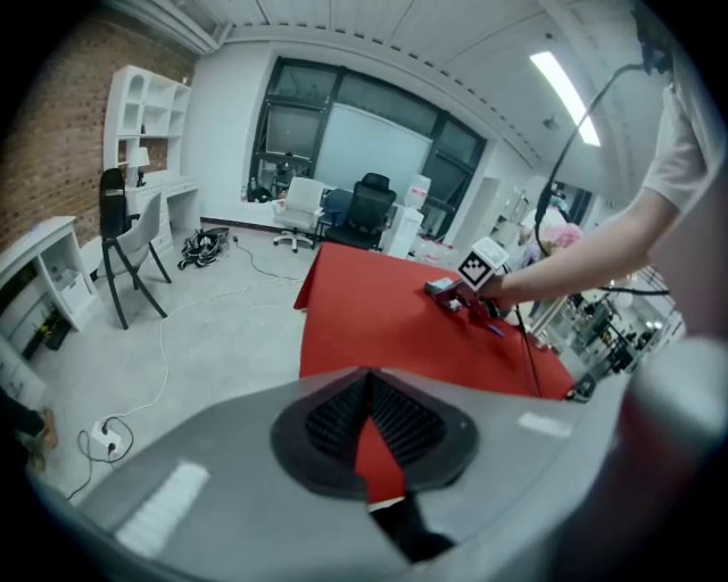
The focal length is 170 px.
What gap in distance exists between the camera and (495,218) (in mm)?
2365

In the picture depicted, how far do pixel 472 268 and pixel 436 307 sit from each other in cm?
16.0

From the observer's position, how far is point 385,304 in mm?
378

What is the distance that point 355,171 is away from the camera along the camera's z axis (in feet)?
7.683

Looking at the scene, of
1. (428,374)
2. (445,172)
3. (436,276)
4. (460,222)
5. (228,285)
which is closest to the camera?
(428,374)

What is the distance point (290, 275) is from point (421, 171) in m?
2.602

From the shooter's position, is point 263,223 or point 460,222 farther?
point 460,222

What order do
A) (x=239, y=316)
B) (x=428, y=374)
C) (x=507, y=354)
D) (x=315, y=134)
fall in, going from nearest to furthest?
(x=428, y=374) → (x=507, y=354) → (x=239, y=316) → (x=315, y=134)

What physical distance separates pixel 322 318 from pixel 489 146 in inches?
151.69

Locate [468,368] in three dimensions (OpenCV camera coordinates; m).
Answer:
(0.197, 0.167, 0.283)

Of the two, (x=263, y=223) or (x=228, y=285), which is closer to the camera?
(x=228, y=285)

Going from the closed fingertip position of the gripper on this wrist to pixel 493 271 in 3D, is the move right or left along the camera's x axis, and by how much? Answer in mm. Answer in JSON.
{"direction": "right", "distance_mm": 222}

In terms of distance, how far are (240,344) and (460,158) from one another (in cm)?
390.2

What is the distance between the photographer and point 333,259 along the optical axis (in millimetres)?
478

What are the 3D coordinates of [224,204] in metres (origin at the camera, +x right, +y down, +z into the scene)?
(-2.013, -1.125, 1.902)

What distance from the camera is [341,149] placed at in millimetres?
2130

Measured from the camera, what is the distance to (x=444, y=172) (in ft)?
8.335

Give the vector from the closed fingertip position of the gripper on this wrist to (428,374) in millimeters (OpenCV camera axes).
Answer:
(94, 97, 142)

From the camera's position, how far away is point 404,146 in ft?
7.328

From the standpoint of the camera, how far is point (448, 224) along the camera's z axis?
10.151 ft

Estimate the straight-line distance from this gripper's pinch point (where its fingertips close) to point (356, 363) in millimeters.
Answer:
144

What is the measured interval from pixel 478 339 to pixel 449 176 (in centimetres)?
326.0

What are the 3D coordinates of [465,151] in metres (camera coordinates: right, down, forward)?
(1.786, -2.360, 2.372)

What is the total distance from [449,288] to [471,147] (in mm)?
3578

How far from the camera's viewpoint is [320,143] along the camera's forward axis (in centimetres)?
201.3

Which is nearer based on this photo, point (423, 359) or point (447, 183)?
point (423, 359)

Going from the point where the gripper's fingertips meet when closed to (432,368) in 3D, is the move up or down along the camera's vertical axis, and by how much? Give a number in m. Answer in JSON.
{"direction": "down", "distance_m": 0.094}
